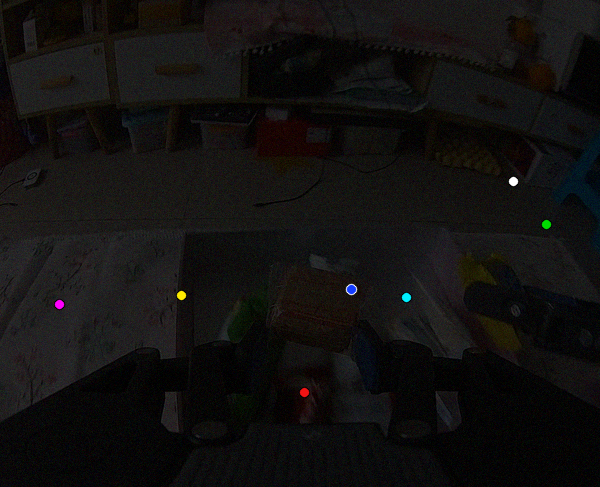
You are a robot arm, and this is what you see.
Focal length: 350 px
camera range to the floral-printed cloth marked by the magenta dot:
252 millimetres
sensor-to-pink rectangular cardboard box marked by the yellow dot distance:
227 millimetres
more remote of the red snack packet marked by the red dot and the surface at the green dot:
The surface at the green dot
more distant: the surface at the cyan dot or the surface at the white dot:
The surface at the white dot
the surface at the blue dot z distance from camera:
152 millimetres
